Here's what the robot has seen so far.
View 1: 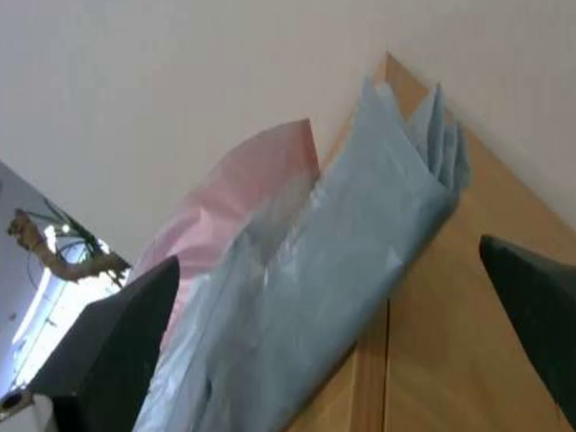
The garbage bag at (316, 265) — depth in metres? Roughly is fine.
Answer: 0.14 metres
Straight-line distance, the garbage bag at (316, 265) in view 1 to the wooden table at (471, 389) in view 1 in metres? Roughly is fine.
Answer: 0.08 metres
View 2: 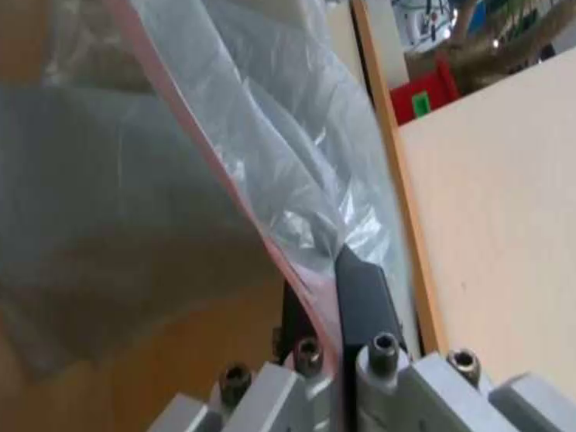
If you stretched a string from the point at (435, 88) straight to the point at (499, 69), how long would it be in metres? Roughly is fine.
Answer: 0.29 metres
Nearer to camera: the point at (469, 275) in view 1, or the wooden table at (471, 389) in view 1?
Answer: the wooden table at (471, 389) in view 1
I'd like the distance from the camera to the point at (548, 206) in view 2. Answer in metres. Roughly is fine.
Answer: 0.64 metres
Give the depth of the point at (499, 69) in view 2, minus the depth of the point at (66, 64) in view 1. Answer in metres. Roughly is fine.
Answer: 0.59 metres
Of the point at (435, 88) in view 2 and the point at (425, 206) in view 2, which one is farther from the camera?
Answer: the point at (435, 88) in view 2
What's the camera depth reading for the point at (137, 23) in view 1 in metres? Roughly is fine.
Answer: 0.44 metres
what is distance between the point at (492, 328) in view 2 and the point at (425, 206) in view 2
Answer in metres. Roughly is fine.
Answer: 0.20 metres
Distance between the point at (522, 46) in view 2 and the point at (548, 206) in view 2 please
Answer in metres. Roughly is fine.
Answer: 0.56 metres
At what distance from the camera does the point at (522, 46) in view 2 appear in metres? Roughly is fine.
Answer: 1.03 metres
